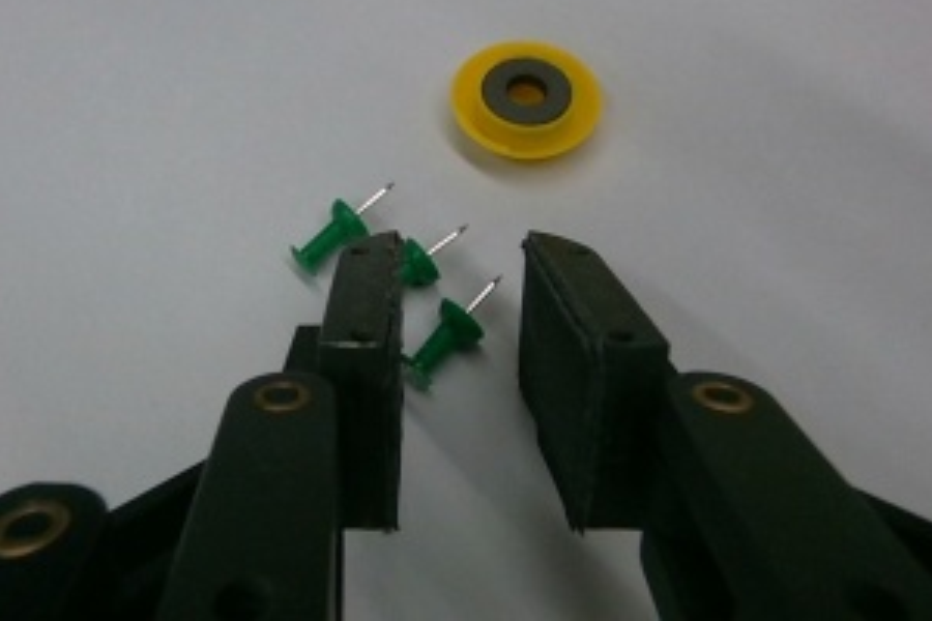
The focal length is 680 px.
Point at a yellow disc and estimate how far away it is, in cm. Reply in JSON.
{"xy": [529, 100], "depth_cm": 13.3}
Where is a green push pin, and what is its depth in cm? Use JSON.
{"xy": [417, 274], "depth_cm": 11.9}
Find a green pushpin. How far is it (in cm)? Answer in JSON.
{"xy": [349, 222], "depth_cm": 12.1}
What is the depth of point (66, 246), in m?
0.126
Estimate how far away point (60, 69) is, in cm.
14.8
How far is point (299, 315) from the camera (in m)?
0.118
